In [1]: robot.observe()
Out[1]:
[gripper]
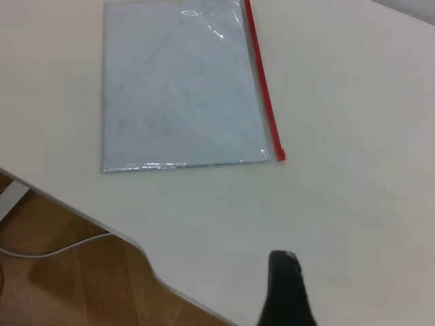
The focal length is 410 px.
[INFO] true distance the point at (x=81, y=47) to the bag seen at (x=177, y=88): 0.16 metres
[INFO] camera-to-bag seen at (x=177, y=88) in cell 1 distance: 0.59 metres
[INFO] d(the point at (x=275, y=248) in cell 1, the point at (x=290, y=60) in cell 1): 0.30 metres
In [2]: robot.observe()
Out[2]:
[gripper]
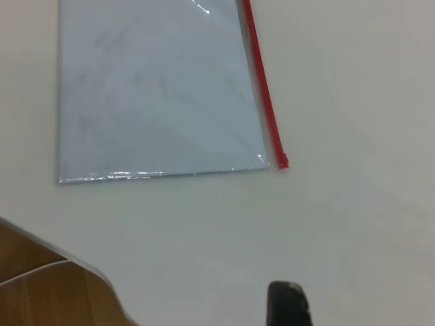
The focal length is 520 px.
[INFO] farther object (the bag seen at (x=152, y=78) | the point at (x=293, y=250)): The bag seen at (x=152, y=78)
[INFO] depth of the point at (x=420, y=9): 0.69 metres
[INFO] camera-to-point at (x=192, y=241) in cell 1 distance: 0.48 metres
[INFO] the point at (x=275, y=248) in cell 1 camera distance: 0.49 metres
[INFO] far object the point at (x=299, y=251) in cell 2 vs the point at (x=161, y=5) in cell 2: The point at (x=161, y=5) in cell 2
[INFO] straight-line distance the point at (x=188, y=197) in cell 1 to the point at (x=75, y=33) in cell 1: 0.32 metres
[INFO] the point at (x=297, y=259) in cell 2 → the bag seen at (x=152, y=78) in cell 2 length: 0.26 metres
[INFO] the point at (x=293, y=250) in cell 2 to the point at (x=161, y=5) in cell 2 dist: 0.35 metres
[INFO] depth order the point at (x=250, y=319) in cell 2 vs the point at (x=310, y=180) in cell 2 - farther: The point at (x=310, y=180) in cell 2
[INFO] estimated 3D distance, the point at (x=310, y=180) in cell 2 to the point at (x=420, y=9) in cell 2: 0.31 metres
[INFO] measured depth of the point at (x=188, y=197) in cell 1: 0.51 metres
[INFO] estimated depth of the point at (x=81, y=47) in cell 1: 0.62 metres
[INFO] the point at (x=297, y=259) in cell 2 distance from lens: 0.50 metres
